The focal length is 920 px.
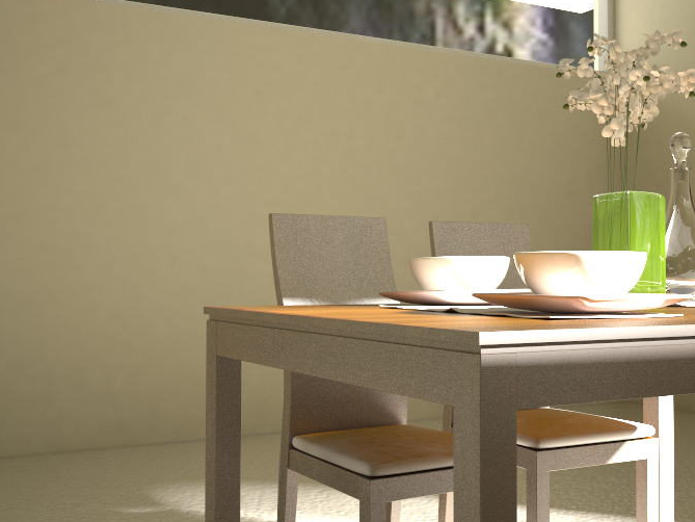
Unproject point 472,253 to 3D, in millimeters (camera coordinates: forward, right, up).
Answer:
(2707, 366, 23)

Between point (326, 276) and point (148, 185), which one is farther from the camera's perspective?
point (148, 185)

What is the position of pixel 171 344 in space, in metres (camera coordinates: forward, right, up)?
(4.71, -0.90, -0.43)

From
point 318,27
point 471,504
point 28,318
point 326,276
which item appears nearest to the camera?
point 471,504

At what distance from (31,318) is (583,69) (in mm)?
3159

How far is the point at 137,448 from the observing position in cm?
456

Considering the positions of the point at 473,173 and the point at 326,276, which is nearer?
the point at 326,276

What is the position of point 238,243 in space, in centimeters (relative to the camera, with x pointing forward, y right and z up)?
(489, -58, 9)

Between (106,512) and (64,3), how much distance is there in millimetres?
2482

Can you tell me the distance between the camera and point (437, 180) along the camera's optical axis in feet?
18.1

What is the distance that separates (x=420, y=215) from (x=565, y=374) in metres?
4.23

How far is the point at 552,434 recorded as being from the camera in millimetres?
2262

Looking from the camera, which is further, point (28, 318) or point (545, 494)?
point (28, 318)

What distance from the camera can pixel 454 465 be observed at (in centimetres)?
122

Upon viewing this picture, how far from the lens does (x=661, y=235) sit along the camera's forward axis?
78.9 inches

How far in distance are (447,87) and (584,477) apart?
102 inches

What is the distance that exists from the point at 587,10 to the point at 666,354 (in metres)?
5.41

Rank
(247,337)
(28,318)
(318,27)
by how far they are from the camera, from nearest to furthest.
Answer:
(247,337) → (28,318) → (318,27)

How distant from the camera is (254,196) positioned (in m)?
4.94

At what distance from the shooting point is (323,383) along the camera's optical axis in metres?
2.29

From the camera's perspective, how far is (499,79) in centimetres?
576

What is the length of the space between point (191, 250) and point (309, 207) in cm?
72

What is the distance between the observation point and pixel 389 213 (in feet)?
17.6
